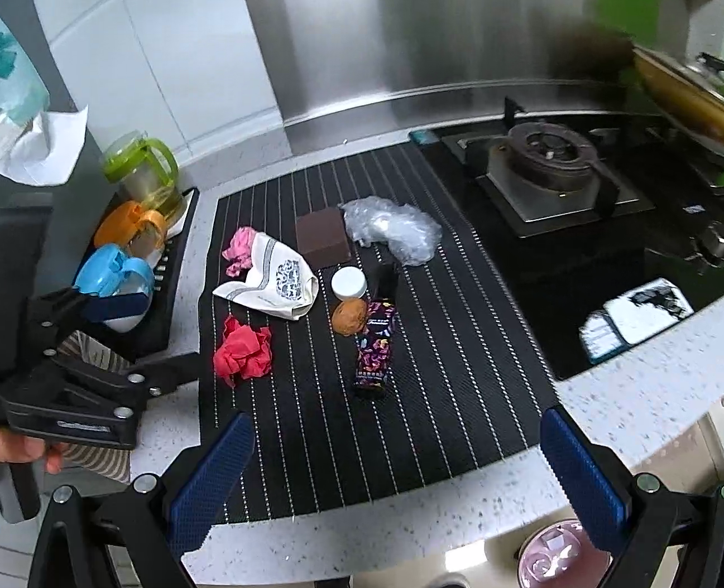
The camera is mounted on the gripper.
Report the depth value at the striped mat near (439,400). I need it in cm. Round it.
Looks like 25 cm.
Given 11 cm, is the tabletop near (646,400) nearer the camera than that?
no
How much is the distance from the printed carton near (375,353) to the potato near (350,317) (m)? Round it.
About 0.05 m.
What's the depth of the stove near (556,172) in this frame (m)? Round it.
That's 0.33 m.
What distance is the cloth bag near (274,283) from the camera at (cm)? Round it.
33 cm.
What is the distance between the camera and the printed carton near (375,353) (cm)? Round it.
Approximately 26 cm.
